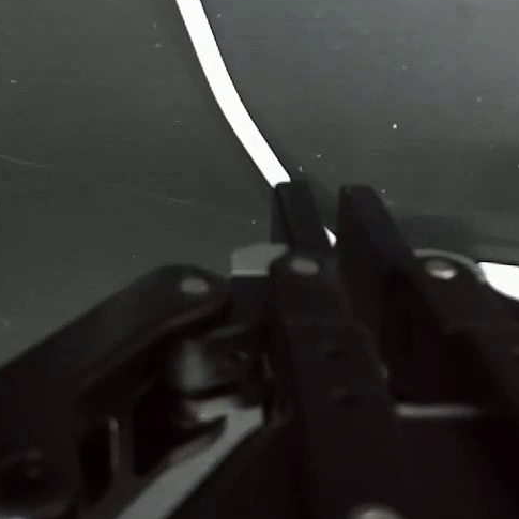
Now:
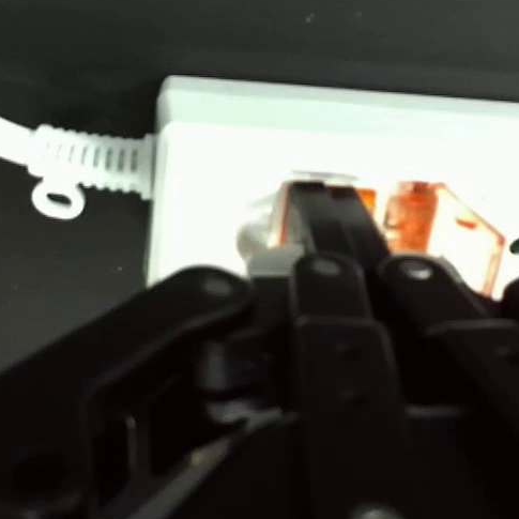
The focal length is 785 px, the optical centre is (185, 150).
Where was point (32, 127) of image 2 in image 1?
hidden
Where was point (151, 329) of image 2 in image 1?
on the gripper
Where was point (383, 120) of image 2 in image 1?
out of view
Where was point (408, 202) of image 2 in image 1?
out of view
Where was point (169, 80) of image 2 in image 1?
[481, 265]
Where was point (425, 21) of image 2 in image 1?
out of view
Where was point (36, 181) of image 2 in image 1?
hidden
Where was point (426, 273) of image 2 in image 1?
on the gripper
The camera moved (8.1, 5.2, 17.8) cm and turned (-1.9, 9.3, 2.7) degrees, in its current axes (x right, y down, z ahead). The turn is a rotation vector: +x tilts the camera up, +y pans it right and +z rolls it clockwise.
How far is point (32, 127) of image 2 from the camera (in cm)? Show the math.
Same point in image 1: hidden, so can't triangulate
Depth by eye ≈ 20.3 cm
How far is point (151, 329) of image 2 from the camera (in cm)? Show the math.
Same point in image 1: it moves with the camera, so can't triangulate
Depth by eye ≈ 10.9 cm
